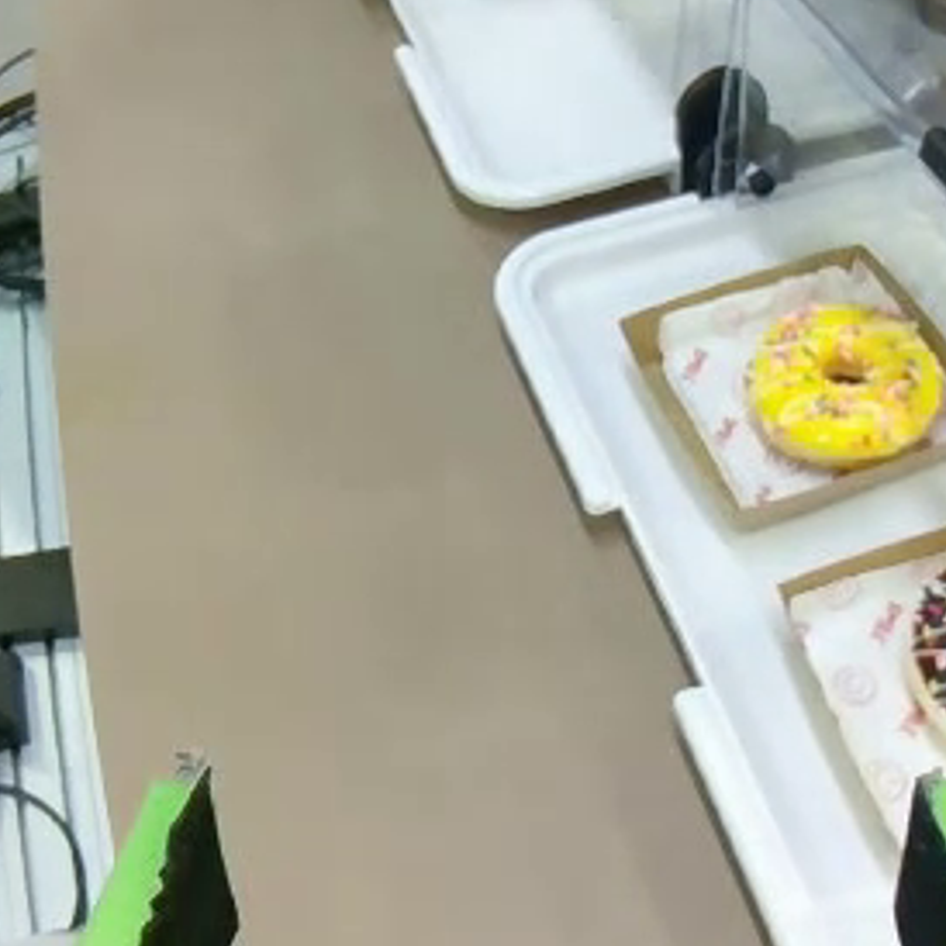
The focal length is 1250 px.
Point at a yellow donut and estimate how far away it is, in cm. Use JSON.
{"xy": [840, 381], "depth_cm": 59.2}
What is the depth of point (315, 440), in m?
0.624
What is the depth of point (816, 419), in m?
0.569
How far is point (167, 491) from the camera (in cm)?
61.1
